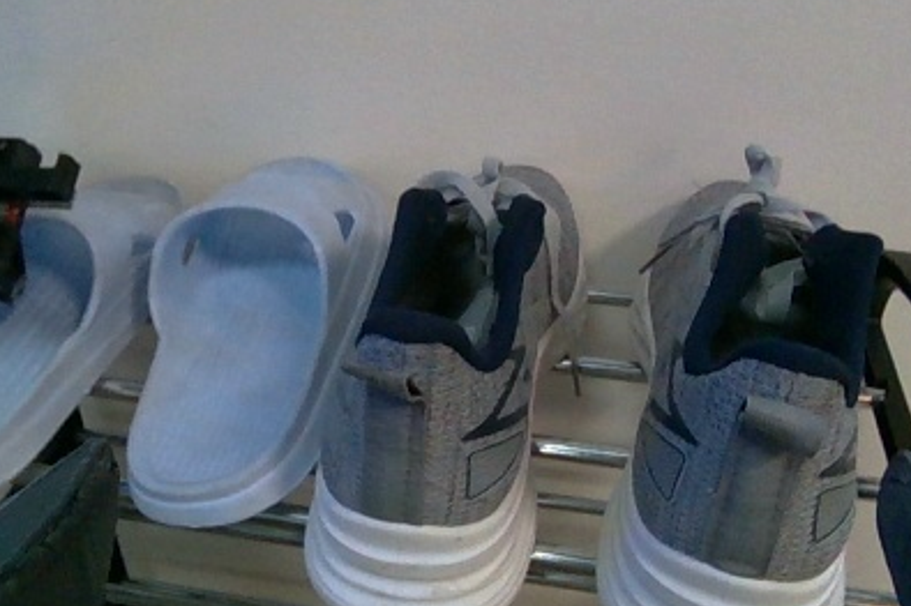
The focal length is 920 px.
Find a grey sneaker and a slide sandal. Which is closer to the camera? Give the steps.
Grey sneaker: pixel (729, 517), depth ≈ 27.0 cm
Slide sandal: pixel (268, 268), depth ≈ 45.4 cm
Comparison: 27.0 < 45.4
Answer: grey sneaker
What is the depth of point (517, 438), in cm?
32.0
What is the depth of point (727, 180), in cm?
47.3
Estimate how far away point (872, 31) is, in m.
0.423
